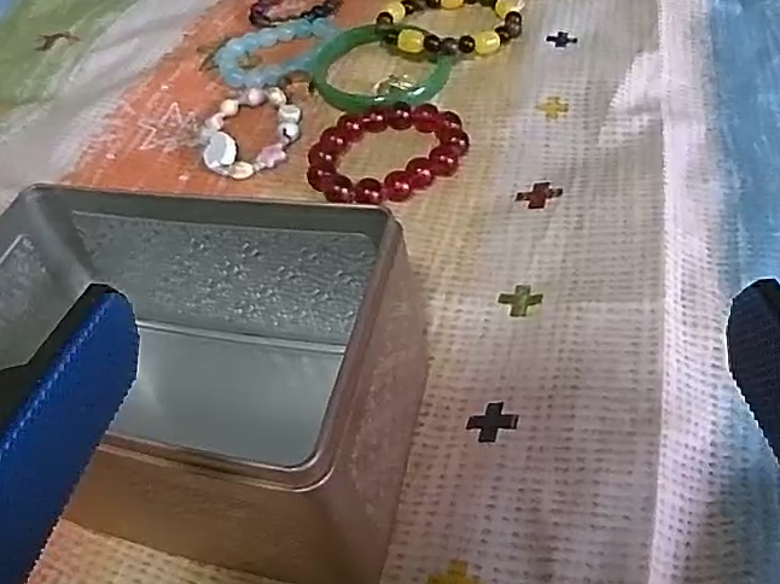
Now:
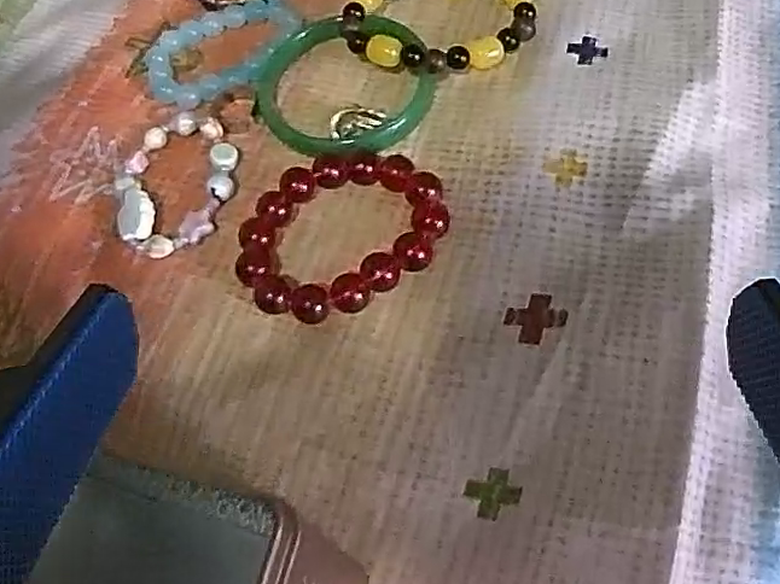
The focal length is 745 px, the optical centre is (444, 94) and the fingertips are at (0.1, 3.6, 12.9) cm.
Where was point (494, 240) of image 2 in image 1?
[504, 155]
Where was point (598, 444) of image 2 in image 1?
[596, 260]
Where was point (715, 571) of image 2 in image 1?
[700, 338]
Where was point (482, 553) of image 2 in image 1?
[518, 337]
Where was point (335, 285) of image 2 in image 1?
[386, 179]
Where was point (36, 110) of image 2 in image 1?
[122, 93]
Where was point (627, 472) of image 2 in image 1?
[621, 273]
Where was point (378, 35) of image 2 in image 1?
[406, 31]
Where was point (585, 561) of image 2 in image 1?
[598, 329]
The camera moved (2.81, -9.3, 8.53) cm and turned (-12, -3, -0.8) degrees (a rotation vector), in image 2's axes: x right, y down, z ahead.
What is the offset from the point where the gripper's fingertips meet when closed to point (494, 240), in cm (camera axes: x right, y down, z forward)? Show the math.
Match in image 1: (504, 155)
Lens distortion: small
Without the rotation = (504, 155) rotated by (12, 3, 0.8) degrees = (544, -1)
Disparity in y = -1 - 240 = -241 px
Pixels from centre = -1 - 94 = -95 px
Depth = (focal length * move down - pixels from centre * move ahead) / disparity = (745 * (-9.3) - (-95) * 8.53) / (-241) = (-6928.5 - (-810.35)) / (-241) = -6118.15 / (-241) = 25.4 cm
Right of the camera = (x - centre x) * depth / focal length = (494 - 444) * 25.4 / 745 = 1.7 cm
Down from the camera = (y - centre y) * depth / focal length = (240 - 94) * 25.4 / 745 = 5.0 cm
Offset = (right, down, depth) - fingertips = (1.7, 5.0, 25.4) - (0.1, 3.6, 12.9) = (1.6, 1.4, 12.5) cm
Between the fingers? no
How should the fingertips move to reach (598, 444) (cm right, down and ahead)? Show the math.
Match in image 1: (596, 260)
Lens distortion: too large to triangulate
Estimated depth: about 19.1 cm
Right of the camera: about 4.4 cm
Down from the camera: about 9.9 cm
Offset = (right, down, depth) - fingertips = (4.4, 9.9, 19.1) - (0.1, 3.6, 12.9) = (4.3, 6.3, 6.2) cm
Between the fingers? no
